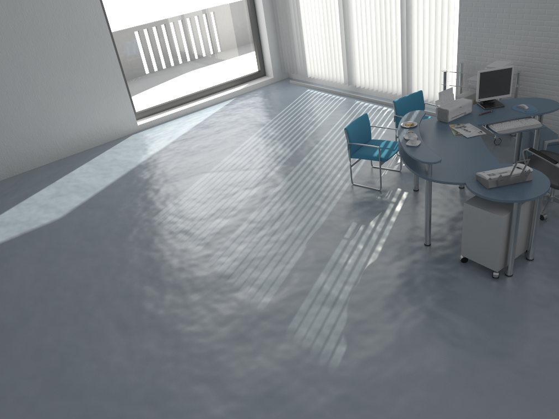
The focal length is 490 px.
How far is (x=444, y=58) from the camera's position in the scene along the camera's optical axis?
6.89 metres

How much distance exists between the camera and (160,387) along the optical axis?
358 cm

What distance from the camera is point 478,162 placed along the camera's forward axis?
4.25 metres

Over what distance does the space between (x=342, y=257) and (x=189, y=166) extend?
3201 millimetres

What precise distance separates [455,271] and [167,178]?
4.06m

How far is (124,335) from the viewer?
4123 millimetres

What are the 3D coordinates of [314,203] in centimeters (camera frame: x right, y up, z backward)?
(40, 7, -556)

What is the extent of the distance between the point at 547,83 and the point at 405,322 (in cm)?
378

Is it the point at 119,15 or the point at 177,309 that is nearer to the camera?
the point at 177,309

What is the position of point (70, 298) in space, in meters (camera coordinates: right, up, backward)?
(-2.00, -0.85, -4.67)

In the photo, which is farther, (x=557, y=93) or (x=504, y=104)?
(x=557, y=93)

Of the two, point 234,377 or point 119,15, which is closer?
point 234,377

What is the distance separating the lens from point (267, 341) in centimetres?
382

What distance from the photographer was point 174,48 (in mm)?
8832

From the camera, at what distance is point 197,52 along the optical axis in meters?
9.12

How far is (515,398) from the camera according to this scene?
310 centimetres

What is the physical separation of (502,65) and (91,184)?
5.60 metres

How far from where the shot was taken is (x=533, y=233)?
4057 mm

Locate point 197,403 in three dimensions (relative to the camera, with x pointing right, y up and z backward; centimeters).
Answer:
(-57, -136, -341)

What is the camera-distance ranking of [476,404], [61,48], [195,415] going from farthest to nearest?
[61,48] > [195,415] > [476,404]

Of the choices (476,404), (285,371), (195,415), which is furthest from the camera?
(285,371)

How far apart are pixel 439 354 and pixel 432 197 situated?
223 centimetres

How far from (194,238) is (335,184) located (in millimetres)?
1796
